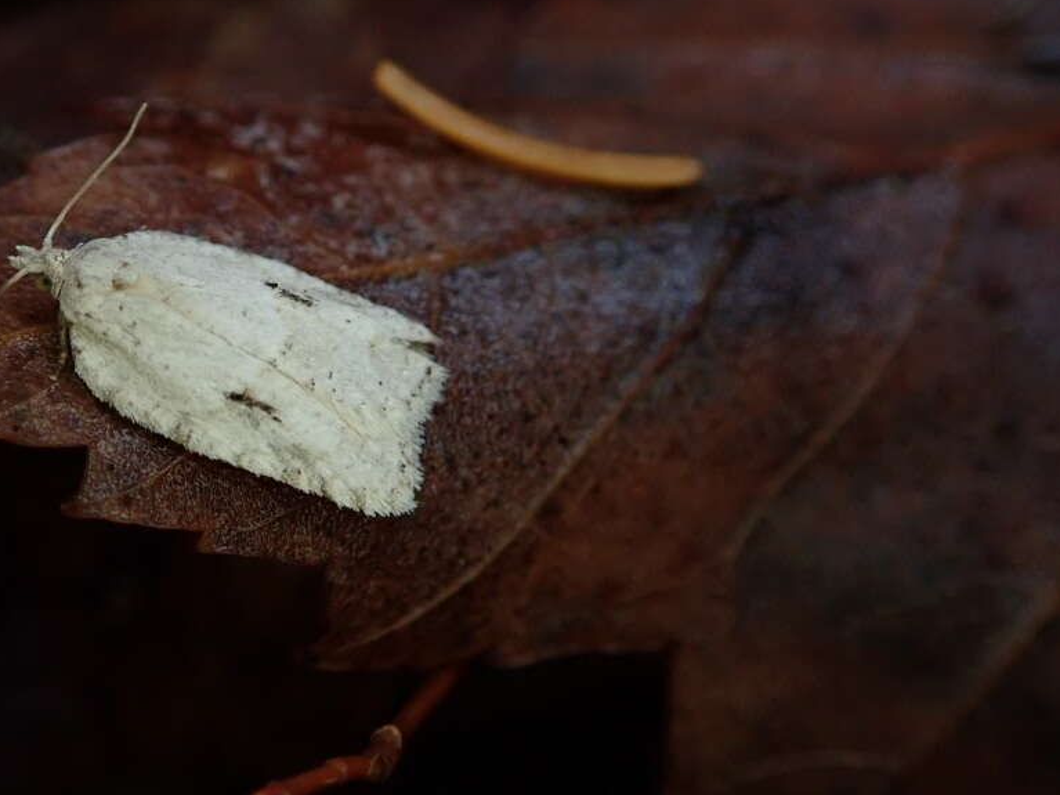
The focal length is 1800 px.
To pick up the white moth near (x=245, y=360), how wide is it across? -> Around 0.6 centimeters, I'd say.
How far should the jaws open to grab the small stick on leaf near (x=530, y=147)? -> Something like 0.1 centimeters.
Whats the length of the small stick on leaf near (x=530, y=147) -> That's around 1.2 centimeters.
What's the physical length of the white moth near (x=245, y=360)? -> It's about 1.3 centimeters long.
